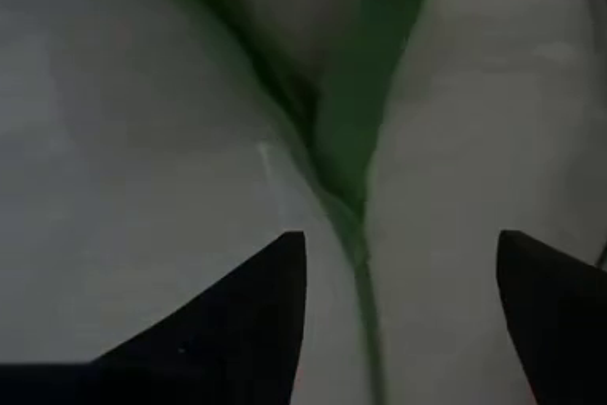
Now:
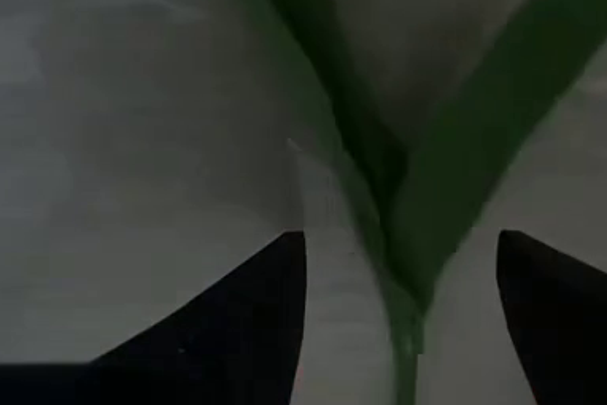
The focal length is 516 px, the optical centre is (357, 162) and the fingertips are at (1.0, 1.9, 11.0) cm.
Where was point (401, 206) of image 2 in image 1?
[321, 132]
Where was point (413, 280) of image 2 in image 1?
[345, 193]
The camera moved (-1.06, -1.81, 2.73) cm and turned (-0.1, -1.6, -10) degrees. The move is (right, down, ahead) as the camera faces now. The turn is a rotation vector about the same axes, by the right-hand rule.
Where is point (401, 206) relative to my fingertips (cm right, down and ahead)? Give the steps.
Match in image 1: (321, 132)
Lens distortion: small
With the camera's turn undone = (321, 132) rotated by (0.1, 1.6, 10) degrees = (341, 127)
Disparity in y = 127 - 206 = -79 px
Pixels from centre = 127 - 162 = -35 px
Depth = (focal length * move down - pixels from centre * move ahead) / disparity = (516 * (-1.81) - (-35) * 2.73) / (-79) = (-933.96 - (-95.55)) / (-79) = -838.41 / (-79) = 10.6 cm
Right of the camera = (x - centre x) * depth / focal length = (401 - 357) * 10.6 / 516 = 0.9 cm
Down from the camera = (y - centre y) * depth / focal length = (206 - 162) * 10.6 / 516 = 0.9 cm
Offset = (right, down, depth) - fingertips = (0.9, 0.9, 10.6) - (1.0, 1.9, 11.0) = (-0.1, -1.0, -0.4) cm
Between the fingers? maybe
